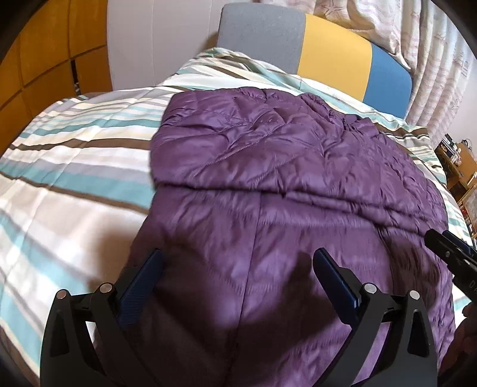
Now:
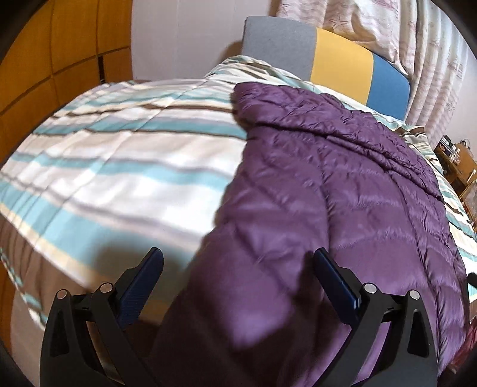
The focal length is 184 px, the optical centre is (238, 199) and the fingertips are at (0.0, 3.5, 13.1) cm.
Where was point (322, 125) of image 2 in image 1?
[276, 175]
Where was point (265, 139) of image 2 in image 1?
[165, 216]
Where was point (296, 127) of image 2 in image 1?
[224, 186]
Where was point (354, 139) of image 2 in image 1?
[337, 194]
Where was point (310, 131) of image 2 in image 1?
[252, 189]
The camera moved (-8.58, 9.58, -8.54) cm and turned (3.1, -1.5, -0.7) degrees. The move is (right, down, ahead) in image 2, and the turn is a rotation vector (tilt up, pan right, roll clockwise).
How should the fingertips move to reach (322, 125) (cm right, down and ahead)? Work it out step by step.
Same point in image 1: (276, 175)
Lens distortion: too large to triangulate
Estimated depth ≈ 23.4 cm
Right of the camera ≈ 12.2 cm
Down from the camera ≈ -10.9 cm
Offset = (right, down, depth) − fingertips = (12.2, -10.9, 23.4) − (0.0, 3.5, 13.1) = (12.2, -14.4, 10.3) cm
Between the fingers? no
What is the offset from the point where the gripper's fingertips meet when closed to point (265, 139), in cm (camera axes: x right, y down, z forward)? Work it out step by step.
Same point in image 1: (165, 216)
Lens distortion: small
Corrected for the turn = (165, 216) rotated by (-3.1, 1.5, 0.7) degrees = (170, 225)
Parallax in x = 170 − 265 = -95 px
Pixels from centre = 170 − 238 = -68 px
Depth = (focal length × move right − pixels from centre × move ahead) / parallax = (184 × (-8.58) − (-68) × (-8.54)) / (-95) = (-1578.72 − 580.72) / (-95) = -2159.44 / (-95) = 22.7 cm
Right of the camera ≈ 3.5 cm
Down from the camera ≈ -7.8 cm
Offset = (right, down, depth) − fingertips = (3.5, -7.8, 22.7) − (0.0, 3.5, 13.1) = (3.5, -11.3, 9.6) cm
Between the fingers? no
